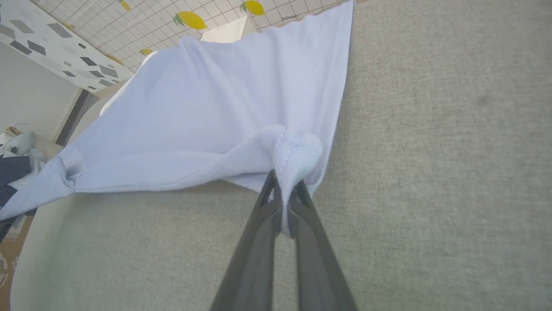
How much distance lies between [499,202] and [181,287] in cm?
23.5

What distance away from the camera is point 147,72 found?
339mm

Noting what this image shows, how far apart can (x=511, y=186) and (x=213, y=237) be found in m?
0.208

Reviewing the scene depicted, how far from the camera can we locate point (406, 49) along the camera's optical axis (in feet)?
0.600

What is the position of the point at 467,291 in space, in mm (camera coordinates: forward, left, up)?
(105, -99, -71)

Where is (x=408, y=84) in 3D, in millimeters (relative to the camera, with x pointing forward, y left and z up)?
(167, -104, 54)

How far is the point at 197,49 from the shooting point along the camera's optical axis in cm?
31.1

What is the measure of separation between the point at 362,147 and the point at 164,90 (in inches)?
11.03

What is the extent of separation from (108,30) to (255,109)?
3.688 ft

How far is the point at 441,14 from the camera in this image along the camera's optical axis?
0.186 m

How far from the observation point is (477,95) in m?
0.142

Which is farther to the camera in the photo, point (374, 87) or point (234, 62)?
point (234, 62)

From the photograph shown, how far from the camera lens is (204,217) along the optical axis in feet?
0.652

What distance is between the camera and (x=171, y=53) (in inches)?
13.37

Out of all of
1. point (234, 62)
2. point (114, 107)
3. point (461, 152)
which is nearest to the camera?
point (461, 152)

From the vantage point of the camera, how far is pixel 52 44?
3.356 ft

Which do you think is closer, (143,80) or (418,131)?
(418,131)

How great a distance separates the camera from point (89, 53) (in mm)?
1065

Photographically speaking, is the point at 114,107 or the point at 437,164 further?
the point at 114,107

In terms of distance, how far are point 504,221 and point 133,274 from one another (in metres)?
0.302

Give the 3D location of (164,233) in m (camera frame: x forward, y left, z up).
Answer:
(0.214, 0.114, -0.080)

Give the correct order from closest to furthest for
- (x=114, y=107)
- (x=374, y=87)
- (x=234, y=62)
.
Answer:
(x=374, y=87) → (x=234, y=62) → (x=114, y=107)

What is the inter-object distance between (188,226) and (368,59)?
0.231 metres
